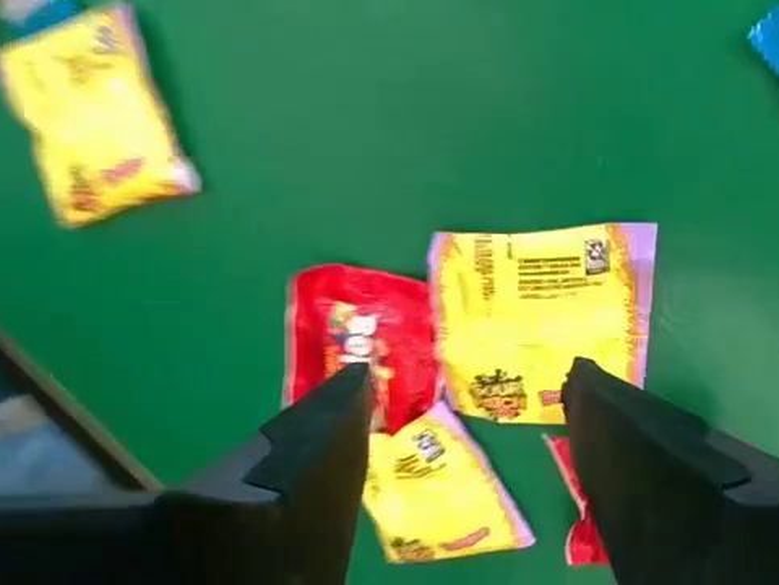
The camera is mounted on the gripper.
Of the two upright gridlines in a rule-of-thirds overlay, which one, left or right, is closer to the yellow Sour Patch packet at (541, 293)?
right
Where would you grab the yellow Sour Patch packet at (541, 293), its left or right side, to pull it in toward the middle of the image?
left
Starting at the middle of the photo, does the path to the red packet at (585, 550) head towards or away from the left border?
away from
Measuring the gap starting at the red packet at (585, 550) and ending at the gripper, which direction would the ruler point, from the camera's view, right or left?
left
